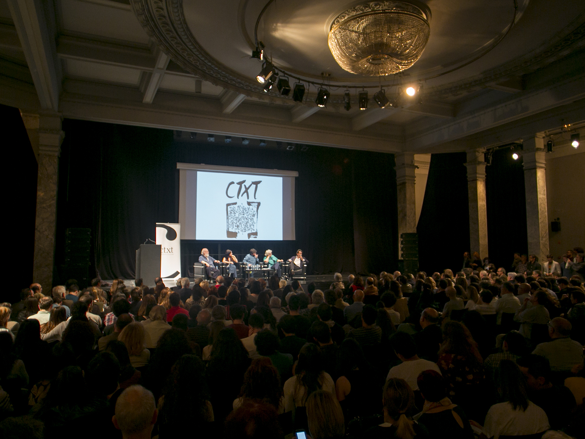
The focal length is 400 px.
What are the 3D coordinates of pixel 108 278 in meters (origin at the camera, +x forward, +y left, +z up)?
(10.17, 4.64, -1.49)

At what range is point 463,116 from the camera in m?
9.58

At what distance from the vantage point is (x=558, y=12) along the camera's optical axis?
519 centimetres

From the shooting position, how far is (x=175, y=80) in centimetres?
814

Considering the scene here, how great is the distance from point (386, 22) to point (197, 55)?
2966 millimetres

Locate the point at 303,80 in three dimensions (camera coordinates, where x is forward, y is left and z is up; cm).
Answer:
(717, -19, 246)

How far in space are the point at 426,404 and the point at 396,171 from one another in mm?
10431

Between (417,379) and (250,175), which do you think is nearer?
(417,379)

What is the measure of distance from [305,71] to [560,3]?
371 cm

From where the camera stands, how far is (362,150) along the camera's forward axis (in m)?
12.6

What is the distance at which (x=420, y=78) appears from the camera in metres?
7.21

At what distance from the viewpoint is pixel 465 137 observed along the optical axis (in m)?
11.2

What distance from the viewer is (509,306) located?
4.42 meters

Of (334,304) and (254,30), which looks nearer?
(334,304)

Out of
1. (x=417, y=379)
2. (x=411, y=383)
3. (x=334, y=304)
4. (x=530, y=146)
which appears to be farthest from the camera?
(x=530, y=146)

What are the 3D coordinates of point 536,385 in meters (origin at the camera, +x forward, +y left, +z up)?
(2.26, -1.36, -0.93)

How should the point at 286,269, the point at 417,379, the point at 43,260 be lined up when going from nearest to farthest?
1. the point at 417,379
2. the point at 43,260
3. the point at 286,269

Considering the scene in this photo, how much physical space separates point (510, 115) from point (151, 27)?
7.28 metres

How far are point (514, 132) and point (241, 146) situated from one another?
743 centimetres

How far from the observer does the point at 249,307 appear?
443 cm

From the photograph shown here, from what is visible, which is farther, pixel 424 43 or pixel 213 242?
pixel 213 242

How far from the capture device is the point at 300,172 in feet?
42.7

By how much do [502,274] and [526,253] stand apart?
406 centimetres
